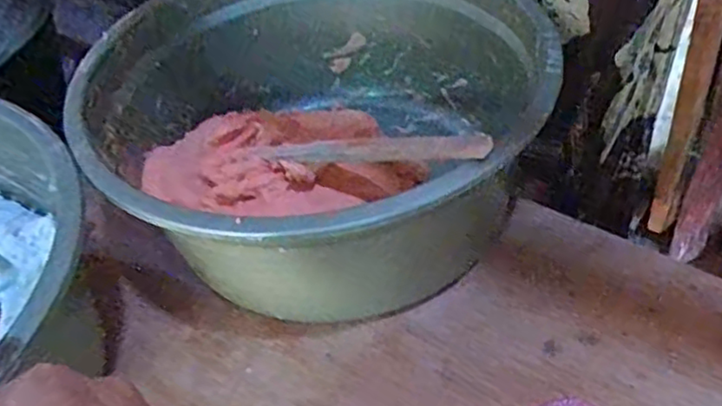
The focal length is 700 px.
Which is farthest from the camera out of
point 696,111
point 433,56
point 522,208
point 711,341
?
point 433,56

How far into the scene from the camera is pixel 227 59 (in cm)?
80.4

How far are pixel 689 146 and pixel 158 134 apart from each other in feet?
1.731

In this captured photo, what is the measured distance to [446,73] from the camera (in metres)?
0.815

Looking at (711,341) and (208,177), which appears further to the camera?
(208,177)

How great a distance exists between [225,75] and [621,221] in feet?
1.511

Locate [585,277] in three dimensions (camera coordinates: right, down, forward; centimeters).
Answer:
(21.0, 6.9, 62.9)

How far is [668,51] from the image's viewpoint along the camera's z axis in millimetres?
562

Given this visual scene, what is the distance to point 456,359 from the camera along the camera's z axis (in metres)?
0.585

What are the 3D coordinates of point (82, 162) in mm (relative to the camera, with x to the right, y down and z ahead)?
(-207, -29, 557)

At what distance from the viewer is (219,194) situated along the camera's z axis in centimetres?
62.7

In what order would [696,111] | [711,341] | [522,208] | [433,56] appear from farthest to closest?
[433,56] > [522,208] > [696,111] > [711,341]

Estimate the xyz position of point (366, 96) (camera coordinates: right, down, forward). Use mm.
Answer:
(10, -128, 865)

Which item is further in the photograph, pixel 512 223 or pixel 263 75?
pixel 263 75

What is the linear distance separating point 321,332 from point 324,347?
1.5cm

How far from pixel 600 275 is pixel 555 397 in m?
0.142

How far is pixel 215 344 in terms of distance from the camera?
61.7cm

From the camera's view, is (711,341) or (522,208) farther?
(522,208)

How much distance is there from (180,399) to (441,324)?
22.7cm

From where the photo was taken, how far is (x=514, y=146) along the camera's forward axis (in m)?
0.522

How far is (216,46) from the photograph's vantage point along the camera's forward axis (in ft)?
2.604

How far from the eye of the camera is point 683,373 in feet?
1.784

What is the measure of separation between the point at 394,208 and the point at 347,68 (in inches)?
15.78
